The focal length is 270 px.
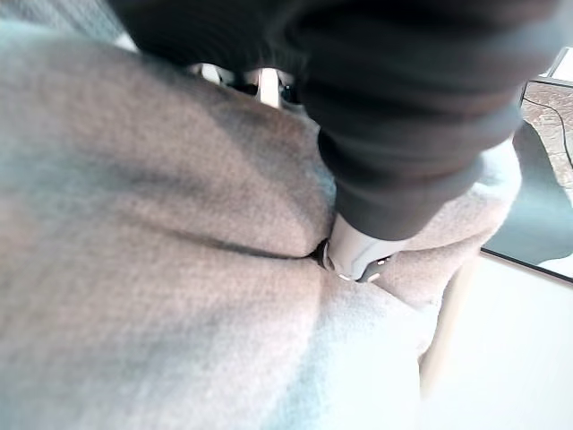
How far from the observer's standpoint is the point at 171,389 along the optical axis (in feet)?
0.203

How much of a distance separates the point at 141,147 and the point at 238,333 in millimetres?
54

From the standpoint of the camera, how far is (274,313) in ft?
0.270

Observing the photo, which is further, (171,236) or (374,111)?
(171,236)

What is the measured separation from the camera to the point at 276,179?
7.8 centimetres

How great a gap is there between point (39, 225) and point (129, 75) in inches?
1.50

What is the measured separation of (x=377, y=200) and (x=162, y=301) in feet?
0.184

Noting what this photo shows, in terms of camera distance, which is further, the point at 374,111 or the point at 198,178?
the point at 198,178

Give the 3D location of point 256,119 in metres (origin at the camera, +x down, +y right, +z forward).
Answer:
(-0.028, -0.010, 0.076)

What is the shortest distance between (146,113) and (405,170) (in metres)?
0.061

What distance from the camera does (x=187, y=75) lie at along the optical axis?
0.069 meters

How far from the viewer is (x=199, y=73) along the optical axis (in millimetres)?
75

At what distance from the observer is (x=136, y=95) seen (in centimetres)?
6.4

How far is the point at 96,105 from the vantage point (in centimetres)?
6.1

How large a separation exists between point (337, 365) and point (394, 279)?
0.042m

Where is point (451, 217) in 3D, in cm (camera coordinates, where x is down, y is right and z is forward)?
(-0.1, 5.1, 8.7)

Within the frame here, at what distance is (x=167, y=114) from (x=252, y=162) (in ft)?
0.077

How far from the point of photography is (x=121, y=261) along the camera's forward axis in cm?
6.3

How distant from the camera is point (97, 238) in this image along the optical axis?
0.201 feet

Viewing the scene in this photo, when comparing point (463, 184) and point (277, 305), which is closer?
point (463, 184)

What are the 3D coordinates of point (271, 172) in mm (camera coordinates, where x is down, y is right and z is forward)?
(-14, -6, 78)
